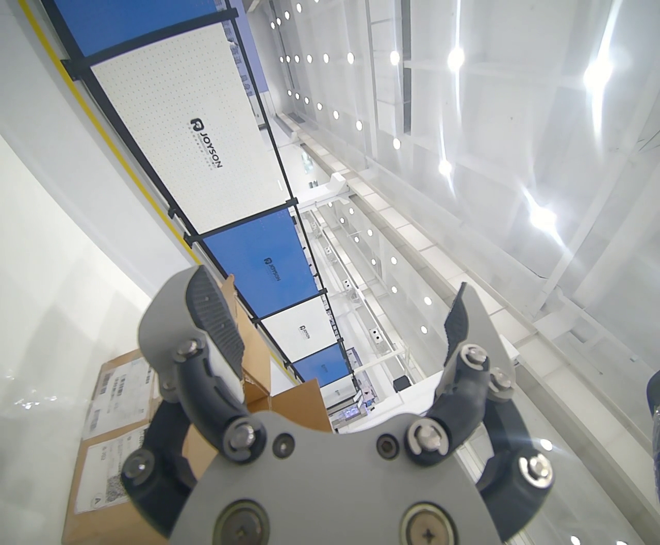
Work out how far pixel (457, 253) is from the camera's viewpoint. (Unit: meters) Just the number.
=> 9.33
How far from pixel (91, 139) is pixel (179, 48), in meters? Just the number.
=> 0.85
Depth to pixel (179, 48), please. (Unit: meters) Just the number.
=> 1.58
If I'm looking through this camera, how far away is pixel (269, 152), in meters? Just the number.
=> 2.20
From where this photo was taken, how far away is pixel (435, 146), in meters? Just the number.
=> 8.75
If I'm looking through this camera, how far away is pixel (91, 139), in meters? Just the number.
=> 1.49
